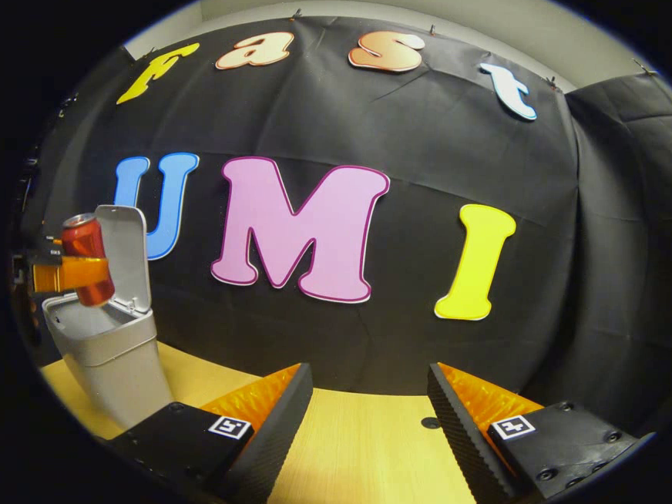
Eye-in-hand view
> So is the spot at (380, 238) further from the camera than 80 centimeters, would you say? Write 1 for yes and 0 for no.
0
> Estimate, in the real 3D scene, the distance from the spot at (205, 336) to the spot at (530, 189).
99.9 centimeters.
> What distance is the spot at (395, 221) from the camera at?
49.8 centimeters.
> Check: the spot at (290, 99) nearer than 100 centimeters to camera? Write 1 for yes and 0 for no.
1
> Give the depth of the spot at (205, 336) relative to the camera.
57.9 centimeters.
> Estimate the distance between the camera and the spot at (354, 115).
48.0 centimeters.
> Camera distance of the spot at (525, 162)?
48.2 centimeters.
